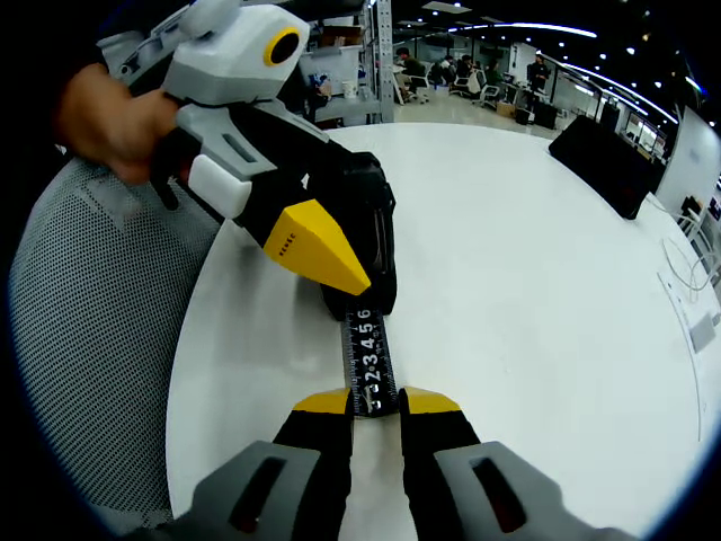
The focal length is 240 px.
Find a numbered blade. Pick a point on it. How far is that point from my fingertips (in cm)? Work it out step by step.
Where the fingertips would meet: at (376, 386), depth: about 12.5 cm
Numbered blade: at (366, 354), depth: about 12.3 cm
Ahead = object depth - fingertip depth = 12.3 - 12.5 = -0.2 cm
Right of the fingertips: about -0.6 cm
Down from the fingertips: about -2.0 cm
Straight-line distance = sqrt(ahead^2 + right^2 + down^2) = sqrt((-0.2)^2 + (-0.6)^2 + (-2.0)^2) = 2.1 cm
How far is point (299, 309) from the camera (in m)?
0.162
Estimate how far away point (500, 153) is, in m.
0.316
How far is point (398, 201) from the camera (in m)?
0.232
